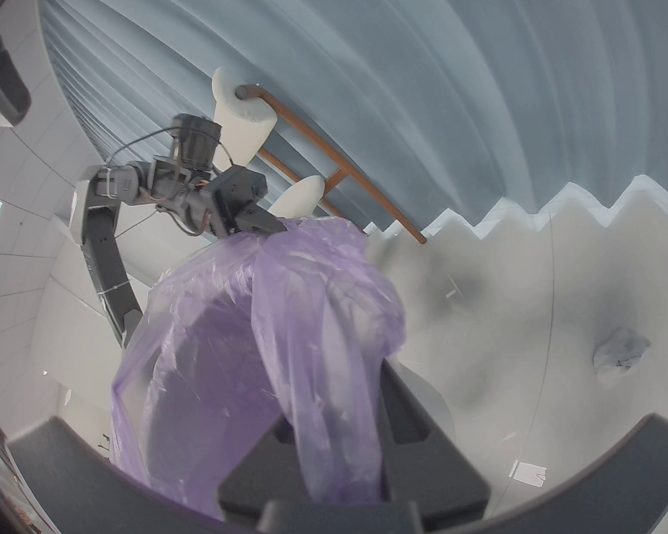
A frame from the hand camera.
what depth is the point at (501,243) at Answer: roughly 0.481 metres
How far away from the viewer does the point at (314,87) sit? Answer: roughly 0.419 metres
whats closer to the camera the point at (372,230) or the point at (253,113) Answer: the point at (253,113)
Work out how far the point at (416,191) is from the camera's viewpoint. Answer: roughly 0.625 metres
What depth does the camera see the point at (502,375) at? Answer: roughly 0.346 metres
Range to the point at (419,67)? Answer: roughly 0.295 metres
